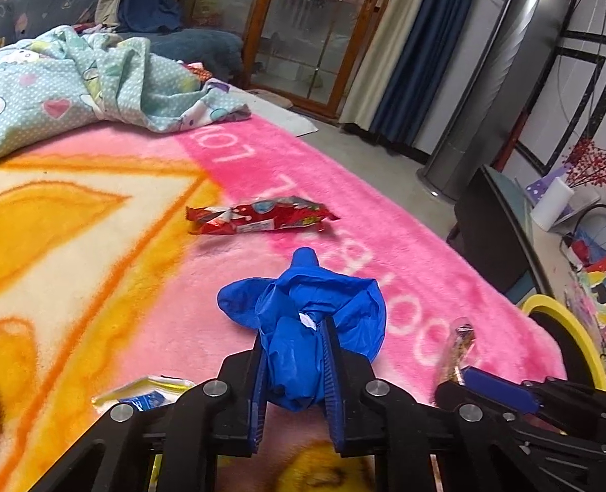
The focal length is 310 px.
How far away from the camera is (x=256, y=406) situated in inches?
2.77

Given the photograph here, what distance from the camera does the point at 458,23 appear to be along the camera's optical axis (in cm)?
134.3

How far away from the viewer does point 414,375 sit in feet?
0.55

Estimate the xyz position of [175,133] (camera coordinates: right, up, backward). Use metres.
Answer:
(-0.137, 0.124, -0.296)

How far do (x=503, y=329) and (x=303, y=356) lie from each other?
0.710 feet

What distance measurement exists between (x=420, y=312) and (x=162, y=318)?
173 millimetres

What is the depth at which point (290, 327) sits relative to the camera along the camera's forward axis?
4.53 inches

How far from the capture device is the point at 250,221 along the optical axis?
8.24 inches

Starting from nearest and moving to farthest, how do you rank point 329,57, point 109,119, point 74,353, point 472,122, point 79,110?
1. point 74,353
2. point 79,110
3. point 109,119
4. point 472,122
5. point 329,57

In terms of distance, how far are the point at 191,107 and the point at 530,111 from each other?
2.05 m

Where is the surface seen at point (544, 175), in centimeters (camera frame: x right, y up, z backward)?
(128.4, 39.0, -121.4)

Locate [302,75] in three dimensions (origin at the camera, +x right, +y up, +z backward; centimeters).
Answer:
(0.6, 134.1, -213.9)

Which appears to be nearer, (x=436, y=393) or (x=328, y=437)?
(x=328, y=437)

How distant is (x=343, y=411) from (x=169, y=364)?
10.0 centimetres

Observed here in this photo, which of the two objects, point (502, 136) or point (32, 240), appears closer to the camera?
point (32, 240)

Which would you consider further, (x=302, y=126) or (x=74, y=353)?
(x=302, y=126)

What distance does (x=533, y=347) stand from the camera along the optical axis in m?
0.22

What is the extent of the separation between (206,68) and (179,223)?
5.796ft

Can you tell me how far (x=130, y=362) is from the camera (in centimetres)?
12.4

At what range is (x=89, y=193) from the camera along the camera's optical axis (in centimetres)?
19.6

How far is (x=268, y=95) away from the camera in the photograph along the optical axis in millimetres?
1517

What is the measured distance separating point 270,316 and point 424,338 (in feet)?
0.41

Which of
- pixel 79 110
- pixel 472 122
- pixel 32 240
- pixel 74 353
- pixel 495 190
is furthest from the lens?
pixel 472 122
